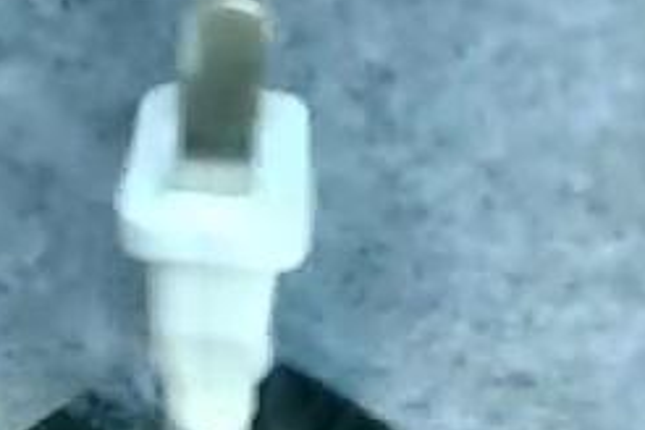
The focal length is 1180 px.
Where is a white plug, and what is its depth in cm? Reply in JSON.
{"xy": [229, 226], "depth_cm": 8.6}
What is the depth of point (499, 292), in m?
0.110
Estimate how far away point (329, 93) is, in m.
0.102
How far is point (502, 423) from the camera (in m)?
0.117
